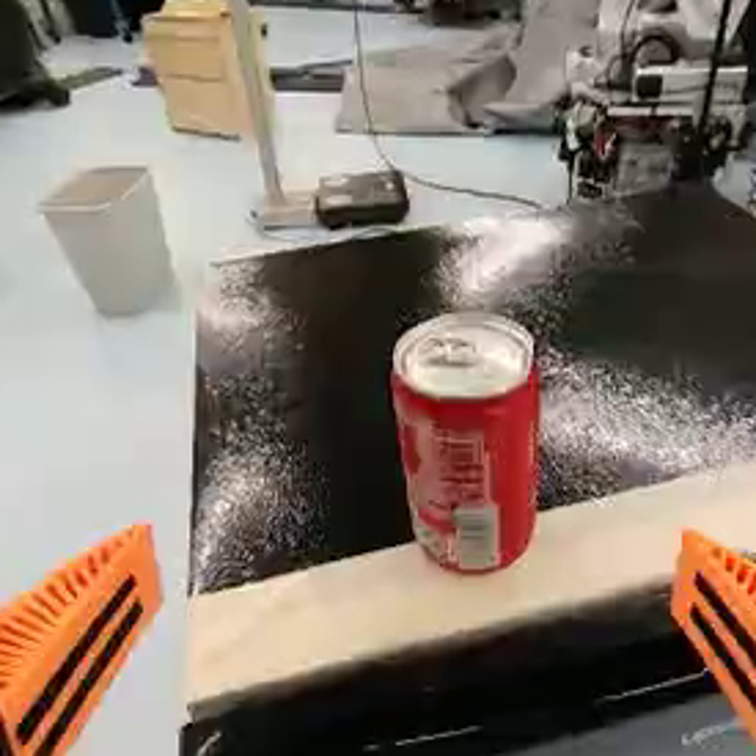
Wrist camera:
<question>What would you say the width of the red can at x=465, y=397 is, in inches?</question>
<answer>2.0</answer>
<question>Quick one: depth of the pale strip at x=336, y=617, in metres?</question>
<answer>0.286</answer>
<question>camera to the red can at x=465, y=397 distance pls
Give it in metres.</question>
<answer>0.231</answer>
